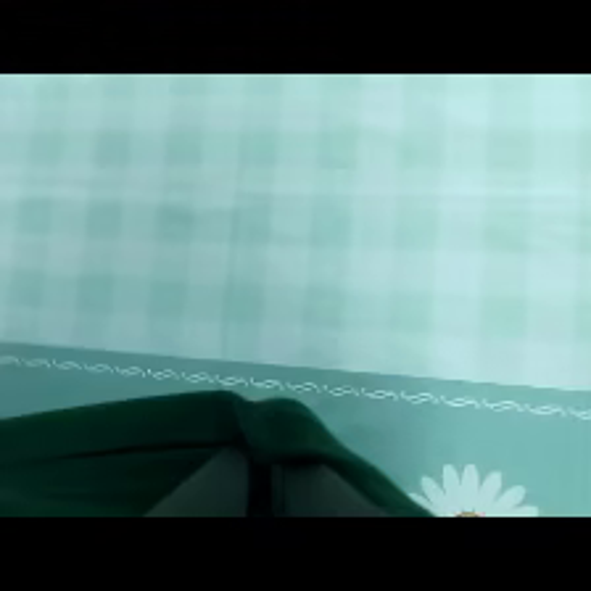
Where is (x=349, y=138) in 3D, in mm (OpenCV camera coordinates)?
(92, -189, 598)

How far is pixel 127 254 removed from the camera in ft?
2.047

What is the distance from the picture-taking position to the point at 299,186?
1.970 feet

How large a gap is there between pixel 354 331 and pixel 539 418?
0.175m

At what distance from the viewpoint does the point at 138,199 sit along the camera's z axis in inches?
24.79

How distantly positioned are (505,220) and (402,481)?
10.07 inches

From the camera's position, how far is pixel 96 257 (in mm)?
630

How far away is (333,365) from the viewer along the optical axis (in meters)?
0.566

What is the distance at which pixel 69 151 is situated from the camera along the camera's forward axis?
65.0 centimetres

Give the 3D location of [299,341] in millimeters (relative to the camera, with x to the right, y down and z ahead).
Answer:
(41, 12, 576)

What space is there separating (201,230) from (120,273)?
95 millimetres

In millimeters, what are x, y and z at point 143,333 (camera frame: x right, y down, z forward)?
(-114, 4, 609)

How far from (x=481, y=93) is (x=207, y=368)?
371mm

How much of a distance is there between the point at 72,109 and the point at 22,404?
320mm

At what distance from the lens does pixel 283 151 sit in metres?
0.609

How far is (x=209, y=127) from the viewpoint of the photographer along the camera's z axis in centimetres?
62.6

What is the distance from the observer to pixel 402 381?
1.807 ft

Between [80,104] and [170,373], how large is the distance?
0.311 m
